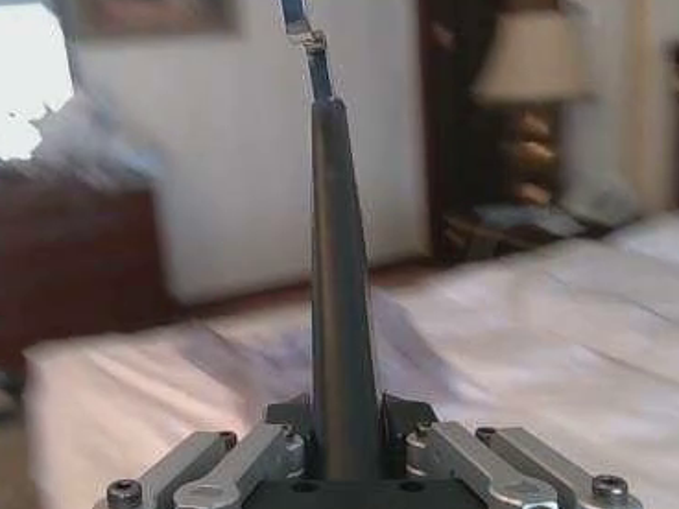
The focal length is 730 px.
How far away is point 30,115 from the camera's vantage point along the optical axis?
10.381 feet

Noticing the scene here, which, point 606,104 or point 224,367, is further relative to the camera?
point 606,104

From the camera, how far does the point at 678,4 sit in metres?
2.462

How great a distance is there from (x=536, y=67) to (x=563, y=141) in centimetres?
49.6

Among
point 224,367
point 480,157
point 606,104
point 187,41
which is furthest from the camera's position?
point 480,157

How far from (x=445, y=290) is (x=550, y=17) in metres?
1.272

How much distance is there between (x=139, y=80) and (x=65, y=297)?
1.112 meters

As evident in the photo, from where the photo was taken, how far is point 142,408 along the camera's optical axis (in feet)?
4.497

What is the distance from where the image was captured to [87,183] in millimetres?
2951

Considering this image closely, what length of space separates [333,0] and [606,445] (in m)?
3.074

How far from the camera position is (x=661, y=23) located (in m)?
2.534

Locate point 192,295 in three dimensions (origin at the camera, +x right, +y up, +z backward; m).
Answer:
(-0.763, -0.216, -3.756)

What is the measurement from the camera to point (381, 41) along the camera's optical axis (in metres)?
3.905

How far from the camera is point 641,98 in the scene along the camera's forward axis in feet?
8.758

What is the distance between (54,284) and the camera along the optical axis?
2.981 m

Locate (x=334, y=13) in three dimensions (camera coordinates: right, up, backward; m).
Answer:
(-0.026, 1.246, -3.760)

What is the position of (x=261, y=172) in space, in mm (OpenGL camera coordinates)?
(-410, 427, -3779)

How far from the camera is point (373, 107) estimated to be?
3.966 metres

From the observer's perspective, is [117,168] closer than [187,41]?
Yes

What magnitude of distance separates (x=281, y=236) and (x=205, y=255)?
1.387ft

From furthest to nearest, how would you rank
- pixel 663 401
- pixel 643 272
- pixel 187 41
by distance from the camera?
1. pixel 187 41
2. pixel 643 272
3. pixel 663 401

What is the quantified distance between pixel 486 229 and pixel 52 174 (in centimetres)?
172.3

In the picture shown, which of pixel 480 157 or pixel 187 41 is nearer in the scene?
pixel 187 41
